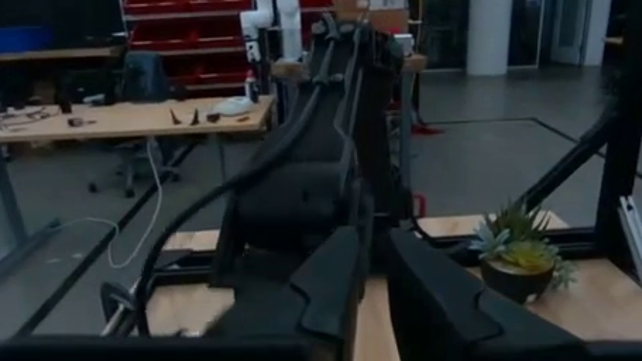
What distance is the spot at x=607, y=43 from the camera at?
Looks like 585.1 cm.
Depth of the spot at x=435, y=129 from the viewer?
Approximately 472.8 cm.
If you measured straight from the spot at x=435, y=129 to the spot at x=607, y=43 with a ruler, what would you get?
That's roughly 312.3 cm.
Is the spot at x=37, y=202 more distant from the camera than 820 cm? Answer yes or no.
no
